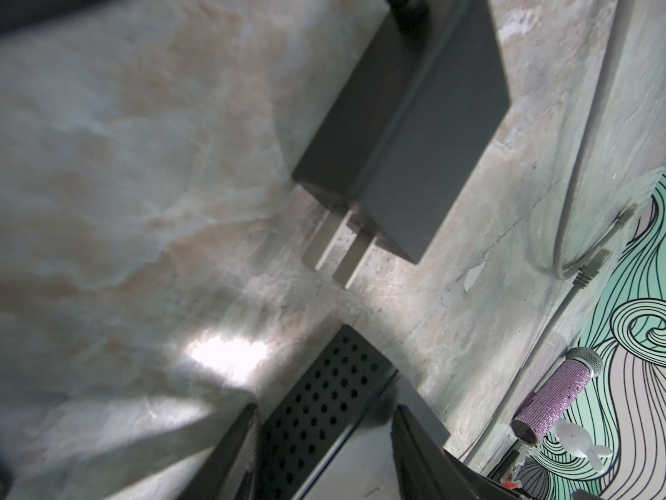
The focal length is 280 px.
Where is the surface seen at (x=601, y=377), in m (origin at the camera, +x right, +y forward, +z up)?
(0.574, 0.609, -0.255)

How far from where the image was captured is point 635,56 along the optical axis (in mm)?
202

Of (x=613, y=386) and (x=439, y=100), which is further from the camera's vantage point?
(x=613, y=386)

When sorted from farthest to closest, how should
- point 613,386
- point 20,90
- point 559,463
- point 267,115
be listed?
point 559,463 > point 613,386 > point 267,115 > point 20,90

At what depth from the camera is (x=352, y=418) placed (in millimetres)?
88

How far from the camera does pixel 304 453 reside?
0.087 metres

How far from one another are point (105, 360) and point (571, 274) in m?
0.381

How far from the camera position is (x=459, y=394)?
223 millimetres

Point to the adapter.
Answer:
(408, 130)

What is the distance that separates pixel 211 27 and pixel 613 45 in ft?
0.617

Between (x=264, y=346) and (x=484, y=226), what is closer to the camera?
(x=264, y=346)

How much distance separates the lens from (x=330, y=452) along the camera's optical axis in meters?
0.085

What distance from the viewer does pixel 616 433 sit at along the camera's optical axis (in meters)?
0.599

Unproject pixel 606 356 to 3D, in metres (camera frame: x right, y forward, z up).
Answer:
(0.574, 0.599, -0.209)

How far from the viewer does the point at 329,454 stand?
85 millimetres

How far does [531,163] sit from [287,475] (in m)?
0.182

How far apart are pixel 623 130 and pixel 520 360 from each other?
0.737 ft

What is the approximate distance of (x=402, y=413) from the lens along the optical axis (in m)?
0.087
